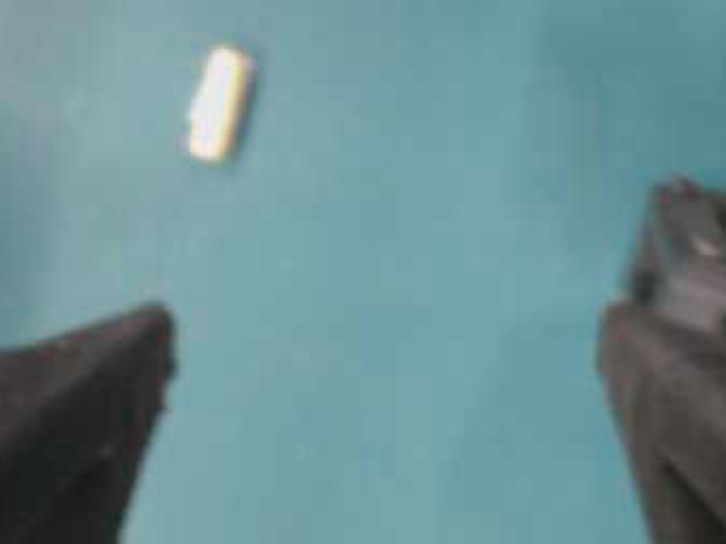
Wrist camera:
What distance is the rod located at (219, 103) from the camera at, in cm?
~32.3 cm

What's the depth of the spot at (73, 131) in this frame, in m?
~0.328 m

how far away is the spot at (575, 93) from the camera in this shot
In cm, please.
~32.9 cm

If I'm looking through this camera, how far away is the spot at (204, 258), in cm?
~32.5 cm

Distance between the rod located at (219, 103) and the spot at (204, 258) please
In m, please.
~0.036 m

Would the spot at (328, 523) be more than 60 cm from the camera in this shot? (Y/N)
N

